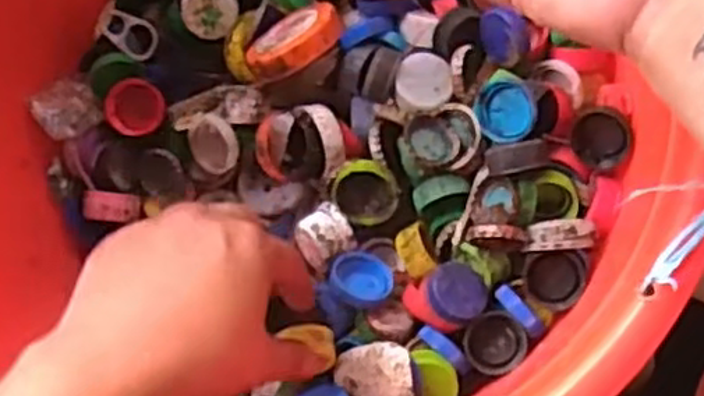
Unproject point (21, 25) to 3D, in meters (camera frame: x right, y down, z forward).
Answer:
(-0.171, -0.090, 0.497)

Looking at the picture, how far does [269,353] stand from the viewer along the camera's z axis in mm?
383

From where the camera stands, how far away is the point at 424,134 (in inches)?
17.84

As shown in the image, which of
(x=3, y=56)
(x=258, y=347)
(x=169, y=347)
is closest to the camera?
(x=169, y=347)

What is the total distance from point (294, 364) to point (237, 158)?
133 mm

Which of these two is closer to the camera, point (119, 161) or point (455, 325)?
point (455, 325)

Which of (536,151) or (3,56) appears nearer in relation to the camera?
(536,151)

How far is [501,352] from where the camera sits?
1.461 ft

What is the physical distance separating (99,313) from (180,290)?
0.03 metres

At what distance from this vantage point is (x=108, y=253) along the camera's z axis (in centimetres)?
37.4

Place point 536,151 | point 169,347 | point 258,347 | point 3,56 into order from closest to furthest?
point 169,347
point 258,347
point 536,151
point 3,56

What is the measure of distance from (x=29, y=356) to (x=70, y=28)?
0.25 meters

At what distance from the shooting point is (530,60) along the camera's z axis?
451 mm

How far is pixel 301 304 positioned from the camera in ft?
1.43

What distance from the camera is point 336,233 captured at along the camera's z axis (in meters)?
0.46

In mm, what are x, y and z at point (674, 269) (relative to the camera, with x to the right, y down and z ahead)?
(123, 27, 332)

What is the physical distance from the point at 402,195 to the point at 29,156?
207 millimetres

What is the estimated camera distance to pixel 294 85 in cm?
47.6

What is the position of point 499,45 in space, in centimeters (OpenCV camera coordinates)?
(7.6, -7.8, 45.5)

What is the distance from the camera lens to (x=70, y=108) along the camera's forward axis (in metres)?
0.52

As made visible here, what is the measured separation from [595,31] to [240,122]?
0.813 ft

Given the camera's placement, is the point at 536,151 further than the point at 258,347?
Yes

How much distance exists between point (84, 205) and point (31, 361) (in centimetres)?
19.7
